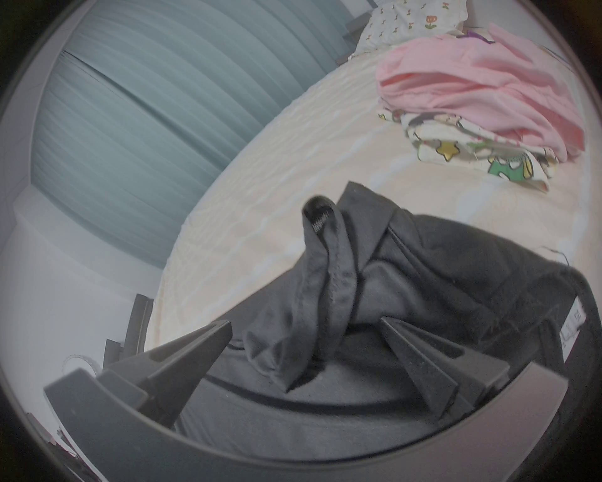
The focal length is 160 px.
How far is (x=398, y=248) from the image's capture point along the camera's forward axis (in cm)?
9.5

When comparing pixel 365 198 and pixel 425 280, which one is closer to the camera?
pixel 425 280

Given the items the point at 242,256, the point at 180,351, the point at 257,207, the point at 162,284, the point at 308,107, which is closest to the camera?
the point at 180,351

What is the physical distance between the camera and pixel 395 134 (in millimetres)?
152

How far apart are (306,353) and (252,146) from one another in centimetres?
82.4

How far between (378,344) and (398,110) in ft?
0.747

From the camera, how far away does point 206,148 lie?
3.495 feet

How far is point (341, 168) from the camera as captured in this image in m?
0.182

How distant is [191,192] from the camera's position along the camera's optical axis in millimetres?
1280

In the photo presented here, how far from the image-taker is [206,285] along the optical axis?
0.277m

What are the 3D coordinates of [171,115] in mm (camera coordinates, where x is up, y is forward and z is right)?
(925, 801, -949)

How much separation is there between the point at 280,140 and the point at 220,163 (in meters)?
1.036

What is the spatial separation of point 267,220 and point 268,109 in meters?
1.214

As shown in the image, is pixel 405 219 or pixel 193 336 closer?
pixel 193 336

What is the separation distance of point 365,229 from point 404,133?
0.140 metres

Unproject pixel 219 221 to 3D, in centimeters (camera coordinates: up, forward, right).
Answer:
(5.5, 40.8, -22.0)

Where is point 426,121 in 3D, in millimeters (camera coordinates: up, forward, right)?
(102, 96, 108)

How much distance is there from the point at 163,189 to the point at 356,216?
5.700 feet

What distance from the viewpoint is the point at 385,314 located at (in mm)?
87

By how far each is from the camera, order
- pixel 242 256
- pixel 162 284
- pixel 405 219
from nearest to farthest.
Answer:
1. pixel 405 219
2. pixel 242 256
3. pixel 162 284

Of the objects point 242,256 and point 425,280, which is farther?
point 242,256

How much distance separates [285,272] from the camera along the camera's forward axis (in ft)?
0.514

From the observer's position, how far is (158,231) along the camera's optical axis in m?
1.447
